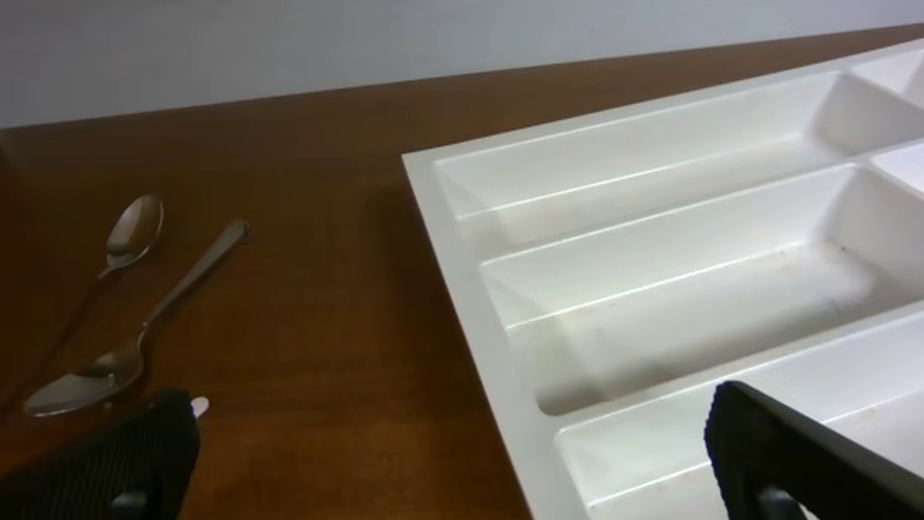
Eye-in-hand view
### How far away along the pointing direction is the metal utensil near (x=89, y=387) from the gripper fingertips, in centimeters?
I'd say 14.9 centimeters.

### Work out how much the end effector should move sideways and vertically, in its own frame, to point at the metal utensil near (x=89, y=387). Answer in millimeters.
Move 198 millimeters to the left and 135 millimeters down.

